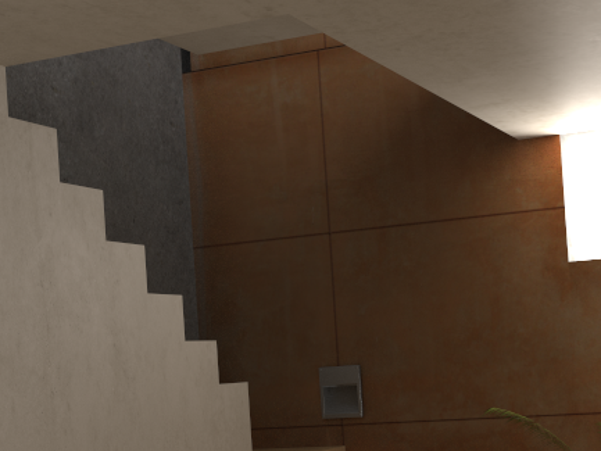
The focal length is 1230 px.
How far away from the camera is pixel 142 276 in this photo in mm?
4611

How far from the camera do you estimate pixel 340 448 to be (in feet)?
19.9

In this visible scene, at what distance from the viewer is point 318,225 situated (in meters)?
6.28

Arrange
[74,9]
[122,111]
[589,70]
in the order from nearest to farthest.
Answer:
[74,9] < [589,70] < [122,111]

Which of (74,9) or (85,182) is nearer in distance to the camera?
(74,9)

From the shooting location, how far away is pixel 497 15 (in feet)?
12.3

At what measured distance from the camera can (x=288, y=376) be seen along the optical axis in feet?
20.6

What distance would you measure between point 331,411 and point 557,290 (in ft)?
4.27

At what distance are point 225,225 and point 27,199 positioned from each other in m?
2.51

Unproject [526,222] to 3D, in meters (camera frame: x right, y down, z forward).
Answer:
(1.07, -0.01, 5.82)

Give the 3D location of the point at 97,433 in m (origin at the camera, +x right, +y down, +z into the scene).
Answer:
(-0.70, 0.72, 4.24)

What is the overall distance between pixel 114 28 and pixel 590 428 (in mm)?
3086

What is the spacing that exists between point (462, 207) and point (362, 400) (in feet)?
3.54

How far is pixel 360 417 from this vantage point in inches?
239

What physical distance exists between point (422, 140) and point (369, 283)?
75 cm

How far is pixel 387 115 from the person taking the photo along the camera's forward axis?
20.2ft

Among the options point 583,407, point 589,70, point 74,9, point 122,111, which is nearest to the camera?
point 74,9

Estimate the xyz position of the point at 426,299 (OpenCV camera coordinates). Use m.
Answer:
(0.62, 0.36, 6.00)

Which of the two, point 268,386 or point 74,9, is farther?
point 268,386

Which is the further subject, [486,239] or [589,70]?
[486,239]

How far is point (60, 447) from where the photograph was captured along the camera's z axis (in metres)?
4.04

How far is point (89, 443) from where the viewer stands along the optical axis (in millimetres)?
4186

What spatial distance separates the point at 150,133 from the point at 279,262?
92 cm
